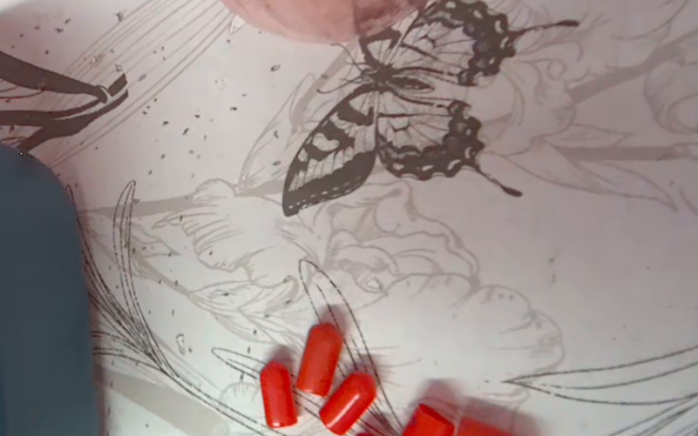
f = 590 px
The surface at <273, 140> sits 197 mm from the camera.
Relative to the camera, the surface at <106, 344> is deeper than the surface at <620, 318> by 29 mm.
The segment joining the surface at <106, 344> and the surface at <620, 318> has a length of 157 mm.
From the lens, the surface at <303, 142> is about 195 mm away.
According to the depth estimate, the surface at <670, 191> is 175 mm from the camera.
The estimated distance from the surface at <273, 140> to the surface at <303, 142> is 10 mm.
